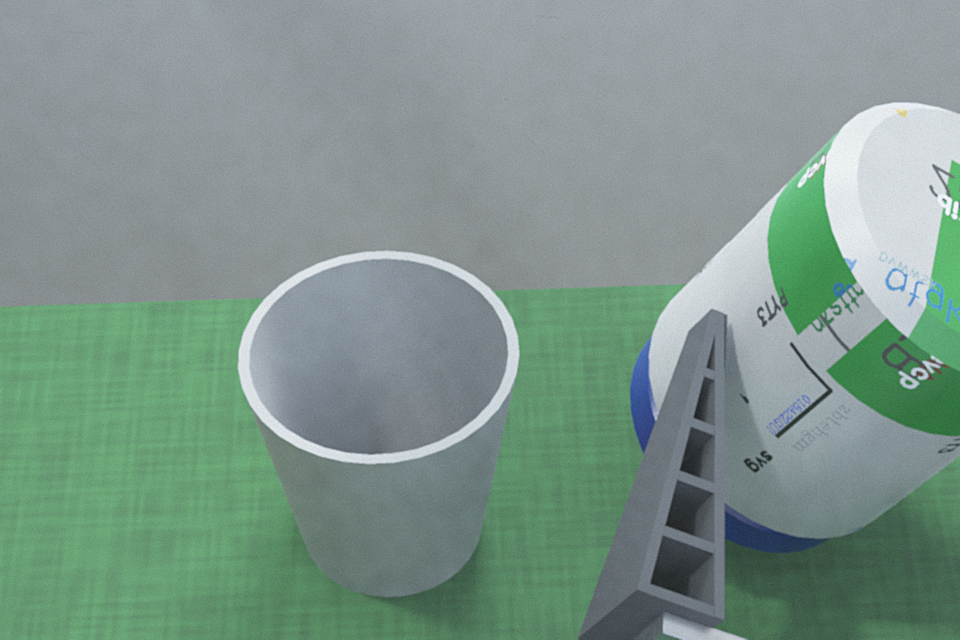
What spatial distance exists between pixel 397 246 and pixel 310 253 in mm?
44

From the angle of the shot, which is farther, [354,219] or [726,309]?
[354,219]

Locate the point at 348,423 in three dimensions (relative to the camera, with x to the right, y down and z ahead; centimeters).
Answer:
(-4.1, 3.3, 67.8)

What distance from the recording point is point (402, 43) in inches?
38.85

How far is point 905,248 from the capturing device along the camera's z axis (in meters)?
0.55

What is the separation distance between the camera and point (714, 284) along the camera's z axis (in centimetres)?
60.6

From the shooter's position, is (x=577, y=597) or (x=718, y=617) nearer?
(x=718, y=617)

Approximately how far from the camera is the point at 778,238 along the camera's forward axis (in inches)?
22.73

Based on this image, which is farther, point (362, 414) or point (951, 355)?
point (362, 414)

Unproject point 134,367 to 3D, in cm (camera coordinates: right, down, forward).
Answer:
(-11.6, 1.6, 72.2)

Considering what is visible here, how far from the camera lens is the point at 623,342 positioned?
2.381 feet

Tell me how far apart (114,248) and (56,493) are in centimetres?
40.8

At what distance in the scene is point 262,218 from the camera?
1.07 metres

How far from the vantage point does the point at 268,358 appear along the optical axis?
2.079 ft

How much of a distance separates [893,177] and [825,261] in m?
0.03

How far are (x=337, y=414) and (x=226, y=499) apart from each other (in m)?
0.05

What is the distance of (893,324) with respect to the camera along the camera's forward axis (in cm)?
54.6

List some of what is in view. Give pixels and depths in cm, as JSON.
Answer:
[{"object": "cup", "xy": [383, 392], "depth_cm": 67.5}]
